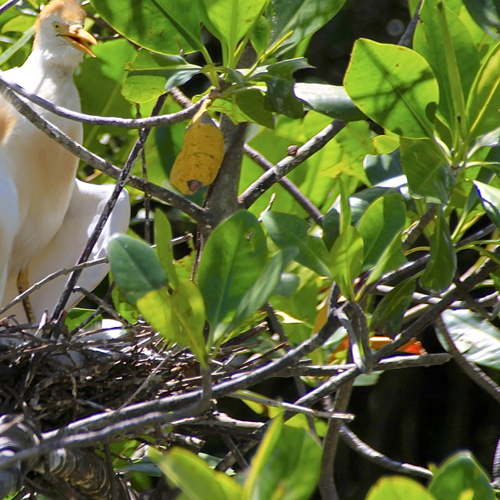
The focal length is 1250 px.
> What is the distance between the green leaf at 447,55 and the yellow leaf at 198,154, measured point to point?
distance from the green leaf at 447,55 to the yellow leaf at 198,154 is roughly 26.2 cm
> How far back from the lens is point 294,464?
Point 294,464 appears at a camera distance of 100.9 cm.
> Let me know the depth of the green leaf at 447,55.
Seen from the camera, the green leaf at 447,55 lies at a depth of 112.4 cm.
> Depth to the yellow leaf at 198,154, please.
The depth of the yellow leaf at 198,154 is 124.8 cm.
